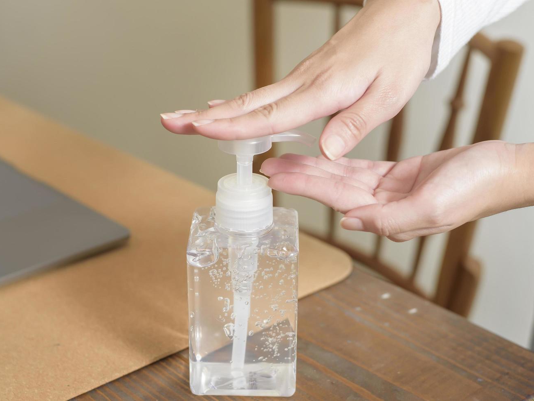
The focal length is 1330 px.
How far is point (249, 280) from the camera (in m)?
0.85
